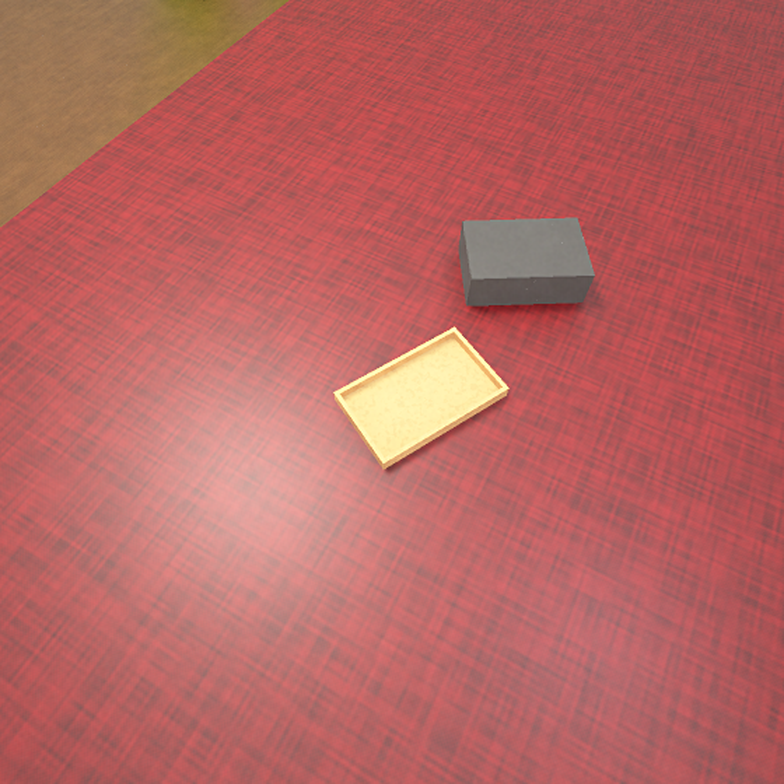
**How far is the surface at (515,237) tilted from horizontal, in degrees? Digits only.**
0

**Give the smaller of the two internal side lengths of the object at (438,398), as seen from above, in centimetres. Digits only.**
6.5

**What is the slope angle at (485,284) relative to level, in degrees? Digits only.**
88

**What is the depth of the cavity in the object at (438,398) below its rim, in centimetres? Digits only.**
0.8

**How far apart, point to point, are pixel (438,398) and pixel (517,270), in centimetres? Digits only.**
12.8

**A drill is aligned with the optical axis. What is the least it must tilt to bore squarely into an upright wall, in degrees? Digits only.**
59

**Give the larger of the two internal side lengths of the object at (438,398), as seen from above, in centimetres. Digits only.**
11.0

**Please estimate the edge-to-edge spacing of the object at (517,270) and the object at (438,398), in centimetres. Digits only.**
3.4

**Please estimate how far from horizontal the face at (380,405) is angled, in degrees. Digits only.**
0

